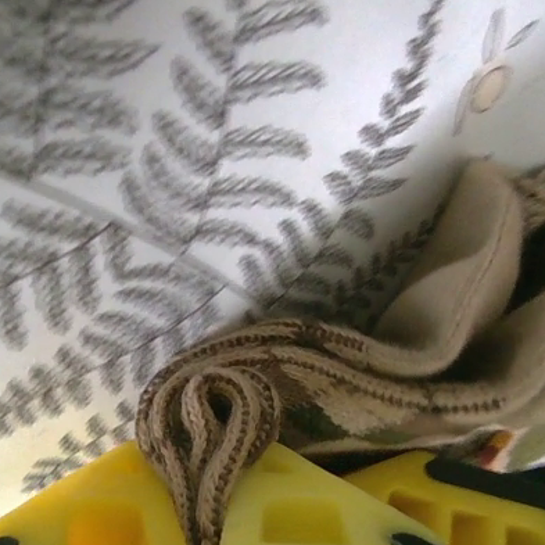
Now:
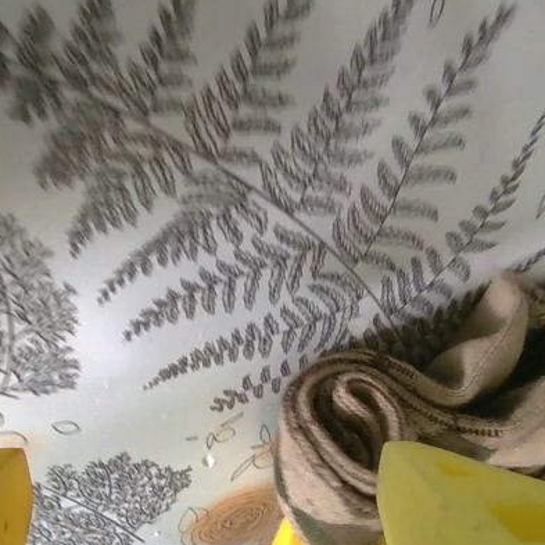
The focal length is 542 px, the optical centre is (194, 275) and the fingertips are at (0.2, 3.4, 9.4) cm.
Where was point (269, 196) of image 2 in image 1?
out of view
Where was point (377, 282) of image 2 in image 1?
[233, 266]
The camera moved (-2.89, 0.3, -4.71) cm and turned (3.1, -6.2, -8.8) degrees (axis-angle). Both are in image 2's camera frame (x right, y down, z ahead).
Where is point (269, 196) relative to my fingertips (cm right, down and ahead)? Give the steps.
Match in image 1: out of view, so can't triangulate
Depth by eye ≈ 10.2 cm
Right of the camera = (x − centre x) × depth / focal length = (269 − 194) × 10.2 / 542 = 1.4 cm
Down from the camera = (y − centre y) × depth / focal length = (196 − 275) × 10.2 / 542 = -1.5 cm
From the fingertips = (right, down, depth) − fingertips = (1.4, -1.5, 10.2) − (0.2, 3.4, 9.4) = (1.2, -4.9, 0.8) cm
Is that point where the fingertips would close? no
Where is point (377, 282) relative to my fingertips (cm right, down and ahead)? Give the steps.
Match in image 1: (233, 266)
Lens distortion: small
With the camera's turn undone = (233, 266) rotated by (-3.1, 6.2, 8.8) degrees = (291, 306)
Shift in x = 291 − 377 = -86 px
Pixels from centre = 291 − 194 = 97 px
Depth = (focal length × move right − pixels from centre × move ahead) / shift = (542 × (-2.89) − 97 × (-4.71)) / (-86) = (-1566.38 − (-456.87)) / (-86) = -1109.51 / (-86) = 12.9 cm
Right of the camera = (x − centre x) × depth / focal length = (377 − 194) × 12.9 / 542 = 4.4 cm
Down from the camera = (y − centre y) × depth / focal length = (282 − 275) × 12.9 / 542 = 0.2 cm
From the fingertips = (right, down, depth) − fingertips = (4.4, 0.2, 12.9) − (0.2, 3.4, 9.4) = (4.2, -3.2, 3.5) cm
Is that point where the fingertips would close? no
